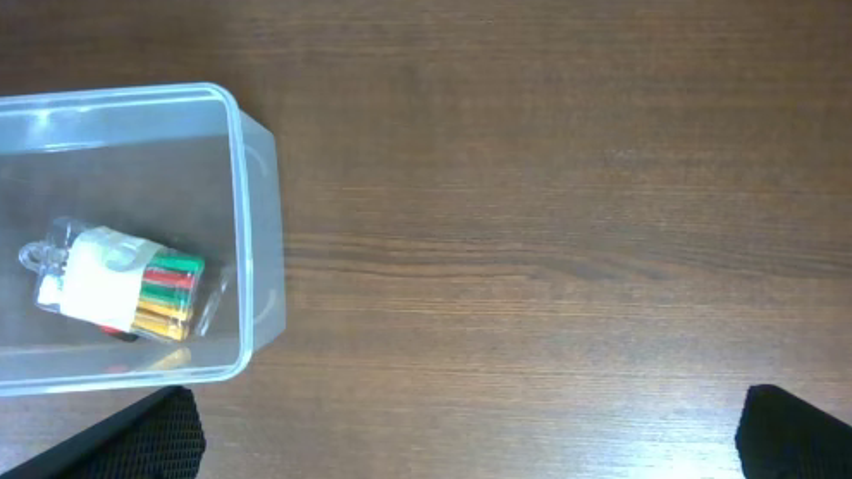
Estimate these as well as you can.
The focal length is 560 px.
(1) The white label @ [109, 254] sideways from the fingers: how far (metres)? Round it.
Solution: 0.26 to the left
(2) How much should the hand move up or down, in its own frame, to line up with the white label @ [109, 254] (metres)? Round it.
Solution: 0.12 down
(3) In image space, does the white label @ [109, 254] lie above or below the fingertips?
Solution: above
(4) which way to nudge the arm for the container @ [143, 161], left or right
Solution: left
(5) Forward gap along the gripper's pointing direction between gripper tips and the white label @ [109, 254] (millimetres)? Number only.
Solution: 278
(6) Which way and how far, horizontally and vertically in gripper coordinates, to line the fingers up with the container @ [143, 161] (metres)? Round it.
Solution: 0.26 to the left, then 0.08 down
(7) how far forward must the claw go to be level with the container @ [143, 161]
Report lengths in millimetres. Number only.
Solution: 353
